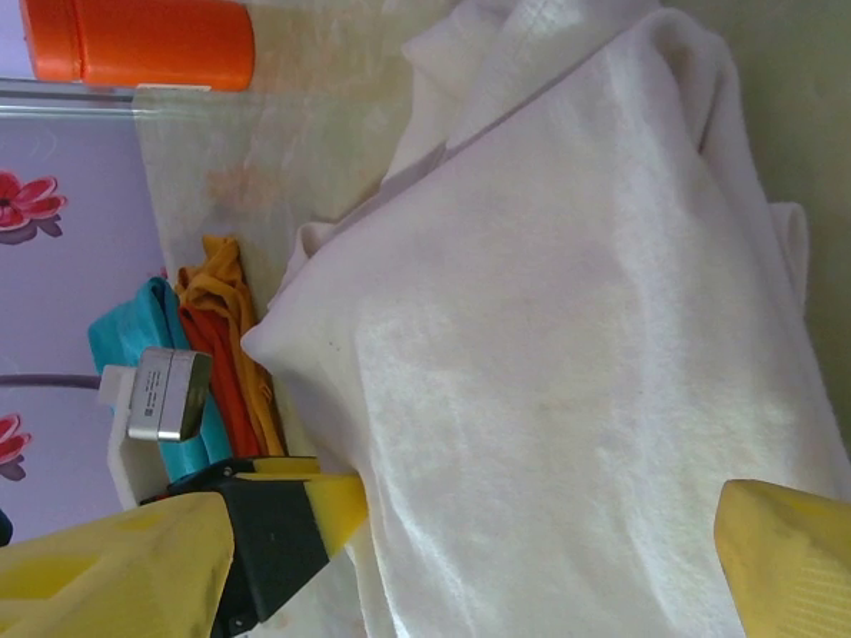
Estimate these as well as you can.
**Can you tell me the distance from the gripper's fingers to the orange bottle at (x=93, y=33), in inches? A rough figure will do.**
12

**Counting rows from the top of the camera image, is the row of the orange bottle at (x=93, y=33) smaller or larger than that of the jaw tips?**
Smaller

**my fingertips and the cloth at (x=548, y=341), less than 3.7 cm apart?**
Nope

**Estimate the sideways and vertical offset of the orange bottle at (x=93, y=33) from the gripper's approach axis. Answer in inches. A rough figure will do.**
7 to the left, then 3 up

